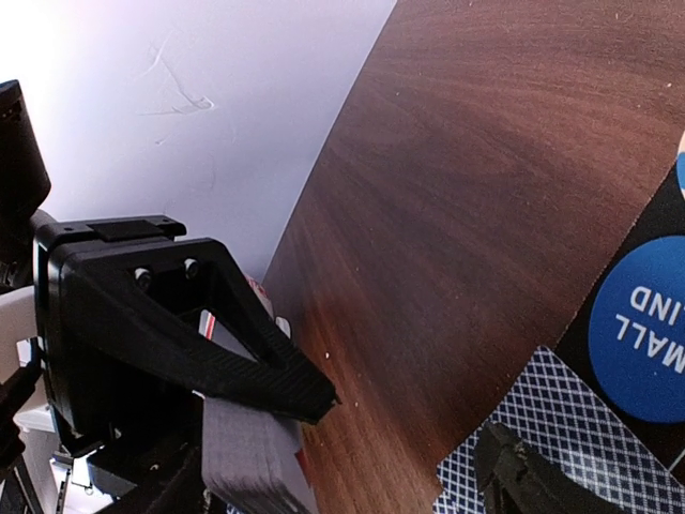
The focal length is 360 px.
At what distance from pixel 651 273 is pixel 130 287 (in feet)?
0.459

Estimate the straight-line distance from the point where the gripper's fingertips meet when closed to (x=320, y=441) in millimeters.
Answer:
132

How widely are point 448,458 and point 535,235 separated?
8.7cm

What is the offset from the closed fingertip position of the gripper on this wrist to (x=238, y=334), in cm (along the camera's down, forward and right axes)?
(-2.8, 2.2, -3.8)

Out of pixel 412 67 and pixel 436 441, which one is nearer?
pixel 436 441

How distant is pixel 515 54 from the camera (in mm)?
148

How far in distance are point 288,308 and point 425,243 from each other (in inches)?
6.96

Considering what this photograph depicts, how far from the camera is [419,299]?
16.9 centimetres

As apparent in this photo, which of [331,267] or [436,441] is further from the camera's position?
[331,267]

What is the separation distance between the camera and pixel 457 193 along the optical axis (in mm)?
165

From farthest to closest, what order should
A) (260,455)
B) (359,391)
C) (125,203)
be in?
(125,203), (359,391), (260,455)

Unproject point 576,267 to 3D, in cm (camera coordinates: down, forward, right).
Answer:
(0.4, 10.2, 7.4)

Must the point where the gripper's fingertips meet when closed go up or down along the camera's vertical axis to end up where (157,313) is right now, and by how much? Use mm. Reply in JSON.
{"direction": "up", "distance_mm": 39}

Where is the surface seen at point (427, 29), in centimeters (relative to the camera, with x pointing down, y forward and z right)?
(-17.1, 23.5, 6.0)

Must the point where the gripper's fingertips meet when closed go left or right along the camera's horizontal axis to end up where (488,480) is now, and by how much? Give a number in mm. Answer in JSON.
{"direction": "right", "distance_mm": 39}

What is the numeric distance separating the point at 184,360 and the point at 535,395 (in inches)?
3.93

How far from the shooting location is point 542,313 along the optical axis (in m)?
0.109

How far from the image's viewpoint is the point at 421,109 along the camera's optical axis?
8.43 inches

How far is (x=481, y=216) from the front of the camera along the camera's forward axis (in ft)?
0.482

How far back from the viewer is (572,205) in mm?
108

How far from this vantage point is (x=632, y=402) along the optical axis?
0.068 m

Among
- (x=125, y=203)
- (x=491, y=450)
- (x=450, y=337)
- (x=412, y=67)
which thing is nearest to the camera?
(x=491, y=450)

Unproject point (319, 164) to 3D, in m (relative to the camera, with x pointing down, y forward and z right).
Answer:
(-0.089, 0.352, -0.028)

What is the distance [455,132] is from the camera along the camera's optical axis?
17.7 centimetres

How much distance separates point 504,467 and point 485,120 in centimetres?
14.7

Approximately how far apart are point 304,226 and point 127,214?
261 millimetres

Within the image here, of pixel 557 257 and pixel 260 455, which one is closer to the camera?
pixel 260 455
